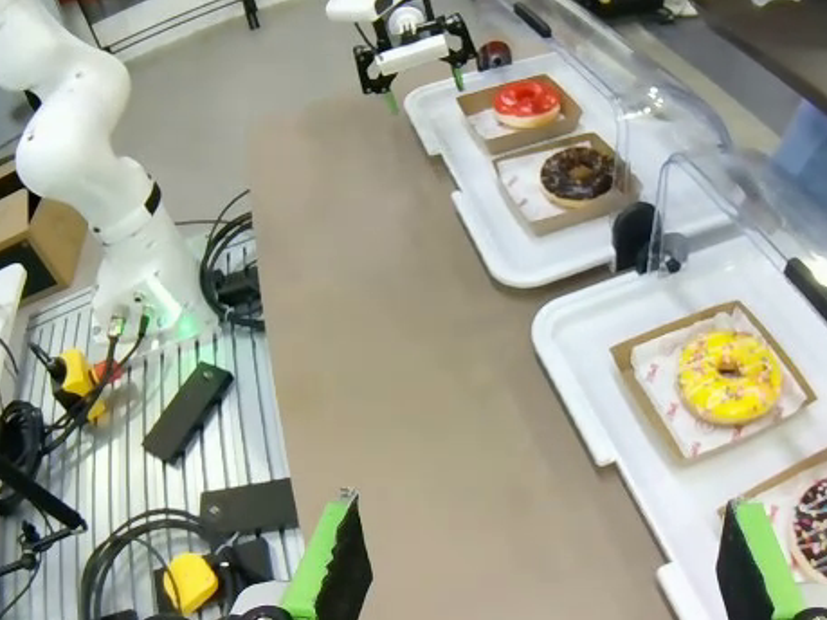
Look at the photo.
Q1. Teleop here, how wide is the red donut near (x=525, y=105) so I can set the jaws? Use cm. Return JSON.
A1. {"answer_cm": 8.9}

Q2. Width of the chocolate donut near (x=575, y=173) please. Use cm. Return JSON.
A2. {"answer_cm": 8.9}

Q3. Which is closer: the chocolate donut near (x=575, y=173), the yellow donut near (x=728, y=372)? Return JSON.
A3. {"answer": "yellow donut"}

